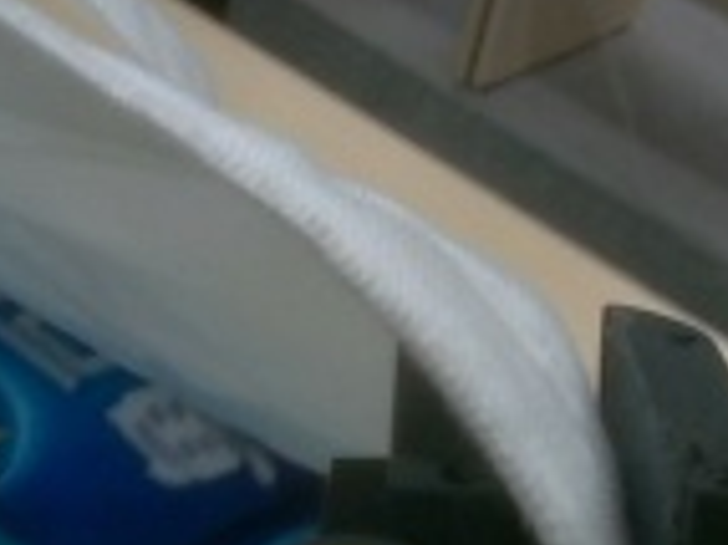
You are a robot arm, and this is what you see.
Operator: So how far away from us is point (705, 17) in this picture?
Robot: ~8.3 ft
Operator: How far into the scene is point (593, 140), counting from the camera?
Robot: ~6.7 ft
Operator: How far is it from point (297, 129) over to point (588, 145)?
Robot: ~4.9 ft
